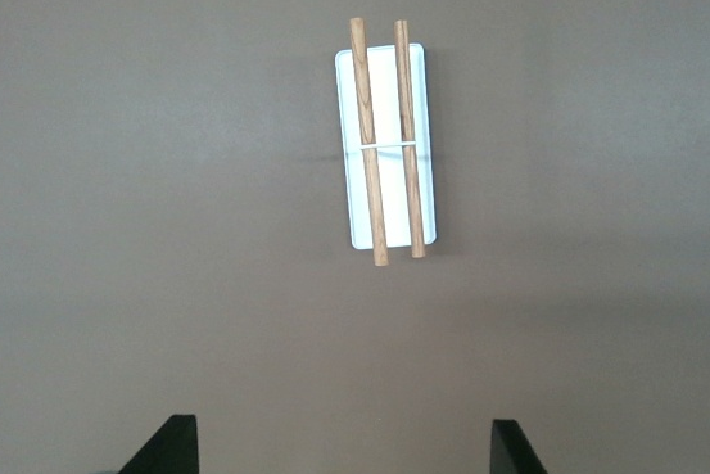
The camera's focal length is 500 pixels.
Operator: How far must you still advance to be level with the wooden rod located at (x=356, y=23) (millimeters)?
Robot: 332
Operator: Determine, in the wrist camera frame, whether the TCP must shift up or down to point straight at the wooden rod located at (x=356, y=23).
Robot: up
